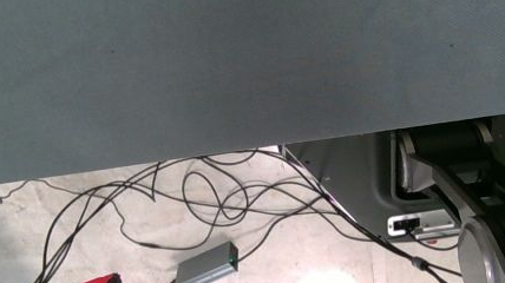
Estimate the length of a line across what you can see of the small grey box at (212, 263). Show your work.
True span ≈ 21.9 cm
Edges: (174, 281), (238, 253)
Apparent span = √((238 − 174)² + (281 − 253)²) = 70 px
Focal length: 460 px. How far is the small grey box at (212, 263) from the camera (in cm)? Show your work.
Distance from the camera = focal length × true span / apparent span = 460 × 21.9 / 70 = 143.9 cm
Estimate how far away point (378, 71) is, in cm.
21.9
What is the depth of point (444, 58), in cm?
21.8
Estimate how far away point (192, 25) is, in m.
0.201
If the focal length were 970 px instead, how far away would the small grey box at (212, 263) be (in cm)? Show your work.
Distance from the camera = focal length × true span / apparent span = 970 × 21.9 / 70 = 303.5 cm
